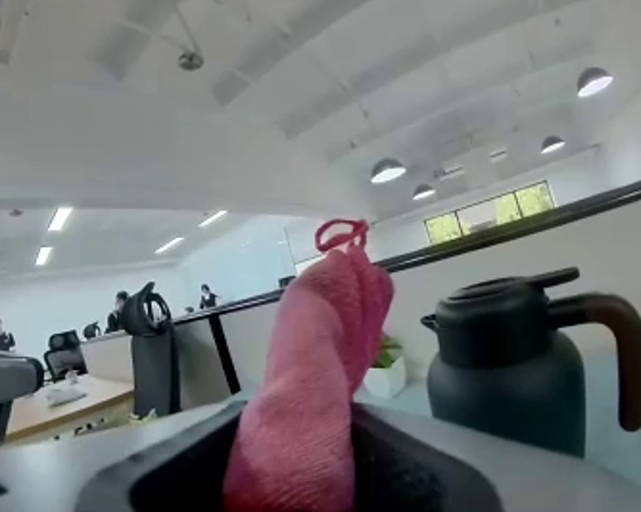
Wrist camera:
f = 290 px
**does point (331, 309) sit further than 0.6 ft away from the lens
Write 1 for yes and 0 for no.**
0

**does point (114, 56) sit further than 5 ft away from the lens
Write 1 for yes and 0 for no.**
1

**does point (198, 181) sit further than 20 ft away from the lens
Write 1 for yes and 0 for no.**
0

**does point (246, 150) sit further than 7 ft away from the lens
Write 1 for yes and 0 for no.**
1

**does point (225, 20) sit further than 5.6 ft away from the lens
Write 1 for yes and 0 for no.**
1

